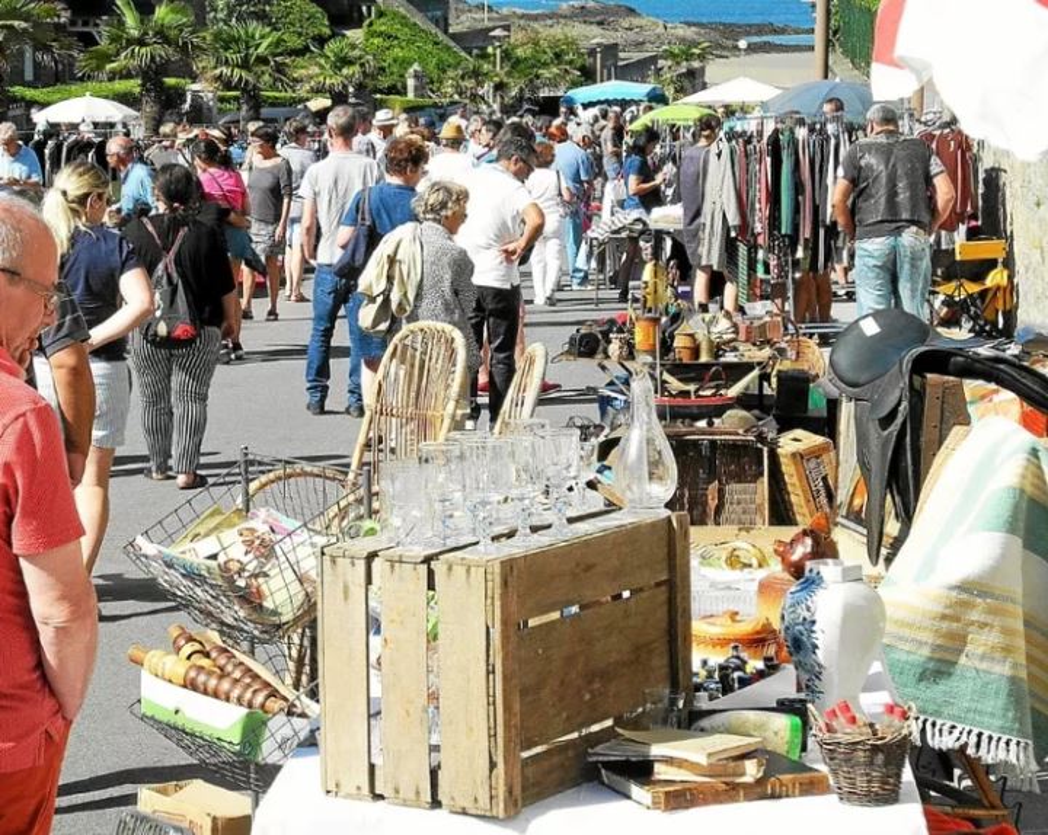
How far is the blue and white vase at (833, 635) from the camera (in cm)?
545.9
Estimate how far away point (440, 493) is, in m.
5.185
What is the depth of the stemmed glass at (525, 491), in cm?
533.0
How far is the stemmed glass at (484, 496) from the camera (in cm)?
526.9
